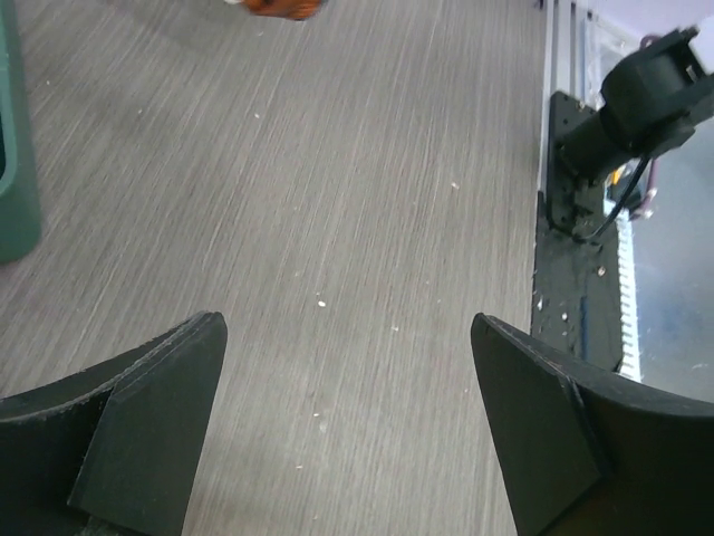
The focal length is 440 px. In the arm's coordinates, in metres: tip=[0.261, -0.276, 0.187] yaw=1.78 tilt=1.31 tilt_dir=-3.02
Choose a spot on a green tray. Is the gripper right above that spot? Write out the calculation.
Green tray: at (20, 217)
Spot straight below the gripper: (273, 394)
Error right in the picture ≈ -0.155 m
Error up in the picture ≈ 0.084 m
Picture right, in the arm's axes = (cos(yaw), sin(yaw)) = (cos(1.78), sin(1.78)) = (-0.208, 0.978)
Picture up, in the arm's axes = (-sin(yaw), cos(yaw)) = (-0.978, -0.208)
Move = error right * picture right + error up * picture up = -0.155 * (-0.208, 0.978) + 0.084 * (-0.978, -0.208) = (-0.050, -0.169) m
New position = tip + move = (0.261, -0.276) + (-0.050, -0.169) = (0.211, -0.445) m
Distance to move = sqrt((-0.050)^2 + (-0.169)^2) = 0.176 m
Lined up (within 0.02 m)? 0.176 >= 0.02, so no
